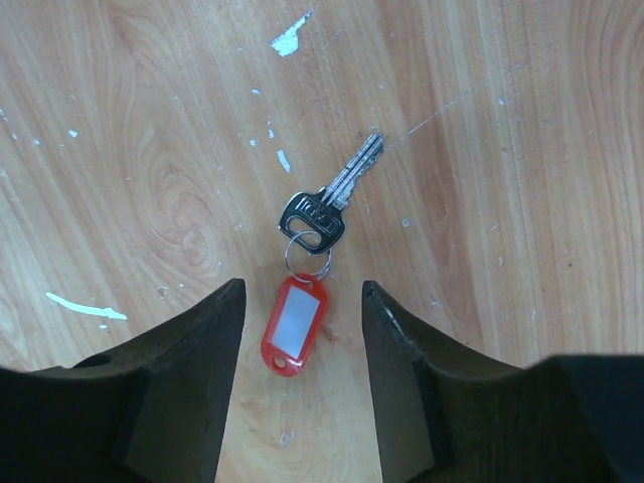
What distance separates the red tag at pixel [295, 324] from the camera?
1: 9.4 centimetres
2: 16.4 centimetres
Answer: 2
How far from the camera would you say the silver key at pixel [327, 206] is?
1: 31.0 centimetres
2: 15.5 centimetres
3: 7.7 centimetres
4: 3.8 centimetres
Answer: 2
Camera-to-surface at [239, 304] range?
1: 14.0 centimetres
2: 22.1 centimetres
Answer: 1
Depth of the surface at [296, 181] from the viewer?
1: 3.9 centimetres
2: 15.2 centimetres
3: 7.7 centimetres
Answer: 2
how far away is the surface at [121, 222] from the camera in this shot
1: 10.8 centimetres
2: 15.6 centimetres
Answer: 2
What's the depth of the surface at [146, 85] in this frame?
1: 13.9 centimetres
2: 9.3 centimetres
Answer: 1
